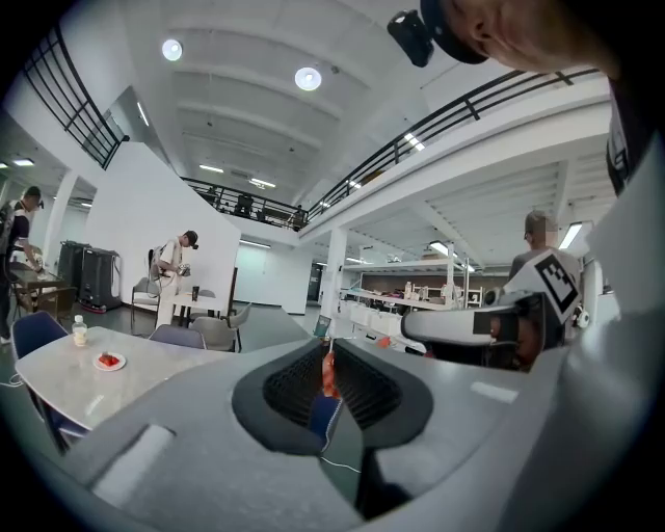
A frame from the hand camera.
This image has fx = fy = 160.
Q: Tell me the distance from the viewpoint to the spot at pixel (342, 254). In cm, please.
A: around 295.1 centimeters
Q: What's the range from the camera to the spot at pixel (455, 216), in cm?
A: around 226.9 centimeters
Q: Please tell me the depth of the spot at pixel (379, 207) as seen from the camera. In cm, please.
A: around 205.2 centimeters
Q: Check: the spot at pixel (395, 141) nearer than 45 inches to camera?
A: no
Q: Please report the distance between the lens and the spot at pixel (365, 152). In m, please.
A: around 4.799 meters
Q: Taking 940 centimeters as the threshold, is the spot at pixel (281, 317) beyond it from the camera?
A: no
